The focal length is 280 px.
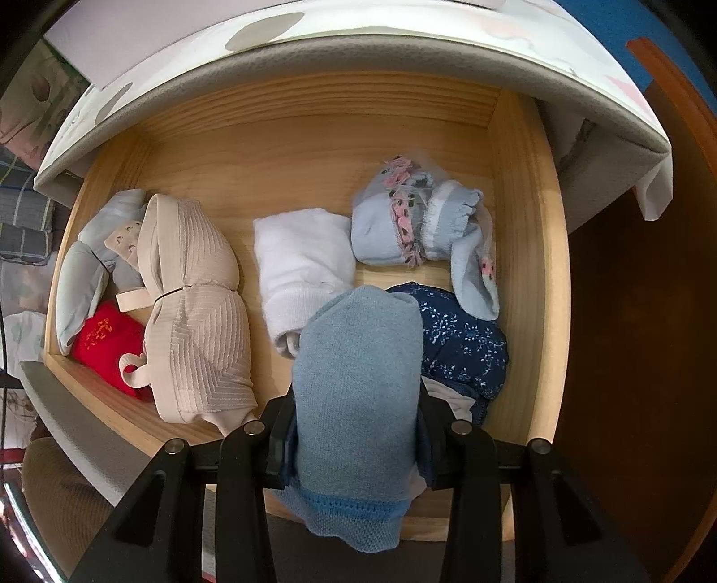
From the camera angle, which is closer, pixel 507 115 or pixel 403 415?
pixel 403 415

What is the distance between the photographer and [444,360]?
0.479ft

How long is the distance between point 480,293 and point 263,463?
0.447 ft

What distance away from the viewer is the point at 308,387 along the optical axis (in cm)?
8.8

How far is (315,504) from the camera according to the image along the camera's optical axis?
7.2cm

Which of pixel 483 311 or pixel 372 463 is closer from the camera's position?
pixel 372 463

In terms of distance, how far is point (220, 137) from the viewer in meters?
0.223

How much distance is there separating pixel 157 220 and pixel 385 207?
0.139 meters

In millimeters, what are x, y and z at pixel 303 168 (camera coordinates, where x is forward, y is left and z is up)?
(202, 41, 109)

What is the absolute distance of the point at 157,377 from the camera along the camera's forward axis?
124 millimetres

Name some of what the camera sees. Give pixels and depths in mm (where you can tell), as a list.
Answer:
- open wooden drawer [524, 250]: 138 mm
- beige bra [193, 314]: 132 mm
- white roll [304, 260]
- rolled light blue underwear [358, 381]: 86 mm

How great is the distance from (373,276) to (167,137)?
307 millimetres

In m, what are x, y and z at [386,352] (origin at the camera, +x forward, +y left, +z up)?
(0.091, -0.011, -0.016)

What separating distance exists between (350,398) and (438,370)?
8.0 centimetres

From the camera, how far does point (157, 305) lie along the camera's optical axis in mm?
133

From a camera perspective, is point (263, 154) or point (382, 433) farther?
point (263, 154)

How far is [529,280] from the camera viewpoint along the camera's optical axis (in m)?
0.132

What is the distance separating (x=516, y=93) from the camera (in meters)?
0.128
